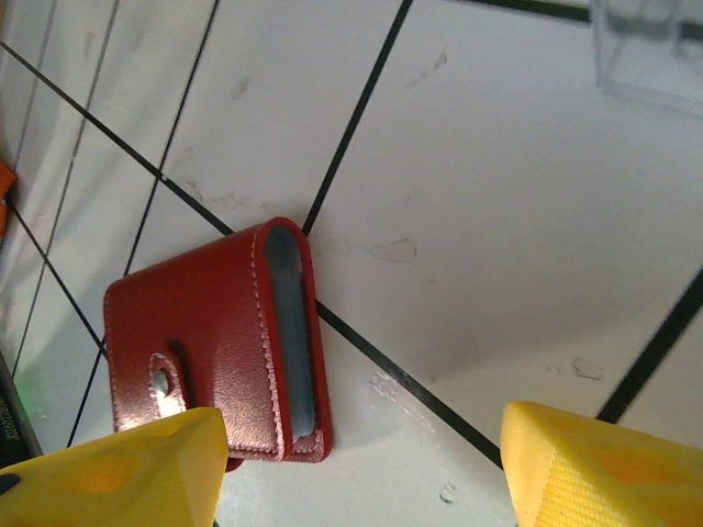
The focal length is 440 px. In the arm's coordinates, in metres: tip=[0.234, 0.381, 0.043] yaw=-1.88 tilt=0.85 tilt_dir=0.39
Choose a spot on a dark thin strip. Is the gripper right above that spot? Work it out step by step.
Dark thin strip: at (333, 167)
Going straight down, the gripper lands at: (426, 407)
Error right in the picture ≈ -0.028 m
Error up in the picture ≈ 0.074 m
Picture right, in the arm's axes = (cos(yaw), sin(yaw)) = (cos(-1.88), sin(-1.88)) = (-0.304, -0.953)
Picture up, in the arm's axes = (-sin(yaw), cos(yaw)) = (0.953, -0.304)
Move = error right * picture right + error up * picture up = -0.028 * (-0.304, -0.953) + 0.074 * (0.953, -0.304) = (0.079, 0.004) m
New position = tip + move = (0.234, 0.381) + (0.079, 0.004) = (0.313, 0.385) m
Distance to move = sqrt(0.079^2 + 0.004^2) = 0.079 m
Lined up (within 0.02 m)? 0.079 >= 0.02, so no
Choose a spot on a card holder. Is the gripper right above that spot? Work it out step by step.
Card holder: at (213, 326)
Going straight down, the gripper lands at: (426, 407)
Error right in the picture ≈ -0.062 m
Error up in the picture ≈ 0.023 m
Picture right, in the arm's axes = (cos(yaw), sin(yaw)) = (cos(-1.88), sin(-1.88)) = (-0.304, -0.953)
Picture up, in the arm's axes = (-sin(yaw), cos(yaw)) = (0.953, -0.304)
Move = error right * picture right + error up * picture up = -0.062 * (-0.304, -0.953) + 0.023 * (0.953, -0.304) = (0.041, 0.052) m
New position = tip + move = (0.234, 0.381) + (0.041, 0.052) = (0.275, 0.433) m
Distance to move = sqrt(0.041^2 + 0.052^2) = 0.066 m
Lined up (within 0.02 m)? 0.066 >= 0.02, so no
